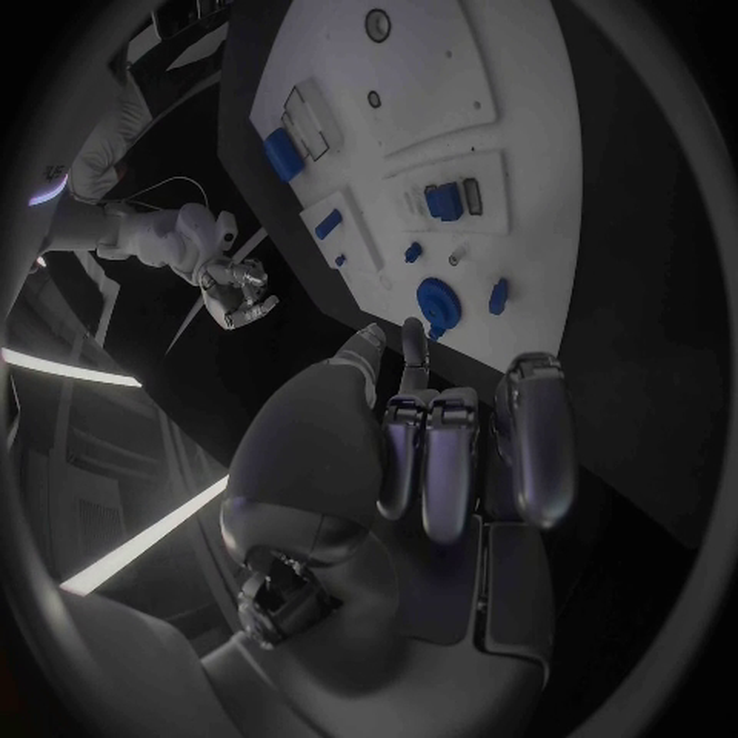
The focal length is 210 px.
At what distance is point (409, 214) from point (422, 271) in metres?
0.067

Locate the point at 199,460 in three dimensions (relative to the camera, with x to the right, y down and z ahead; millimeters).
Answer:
(-1826, 754, 1674)

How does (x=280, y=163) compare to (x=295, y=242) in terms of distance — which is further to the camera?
(x=295, y=242)

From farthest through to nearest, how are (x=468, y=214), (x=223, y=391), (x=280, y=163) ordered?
(x=223, y=391), (x=280, y=163), (x=468, y=214)

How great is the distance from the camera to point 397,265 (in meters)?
0.260

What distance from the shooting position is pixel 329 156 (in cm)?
19.5

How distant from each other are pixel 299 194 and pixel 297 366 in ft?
3.468

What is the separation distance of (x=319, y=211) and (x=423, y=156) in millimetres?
192

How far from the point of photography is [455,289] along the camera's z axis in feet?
0.705

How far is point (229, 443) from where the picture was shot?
1.146m

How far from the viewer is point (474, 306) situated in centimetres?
21.0

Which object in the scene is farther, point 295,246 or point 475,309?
point 295,246

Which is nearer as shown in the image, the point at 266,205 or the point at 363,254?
the point at 363,254

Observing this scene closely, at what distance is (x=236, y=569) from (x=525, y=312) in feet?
7.591

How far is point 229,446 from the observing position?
1.147 m

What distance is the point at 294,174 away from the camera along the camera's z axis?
0.225 m

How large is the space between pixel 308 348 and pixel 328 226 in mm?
1104

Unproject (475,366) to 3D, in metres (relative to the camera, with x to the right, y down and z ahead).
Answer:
(0.151, -0.005, 0.285)

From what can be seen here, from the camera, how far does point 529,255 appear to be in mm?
125

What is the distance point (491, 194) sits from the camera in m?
0.111

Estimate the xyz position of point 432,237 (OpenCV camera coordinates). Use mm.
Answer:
(60, -107, 189)

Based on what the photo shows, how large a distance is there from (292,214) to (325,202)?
0.603ft

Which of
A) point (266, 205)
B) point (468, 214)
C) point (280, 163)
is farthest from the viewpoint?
point (266, 205)
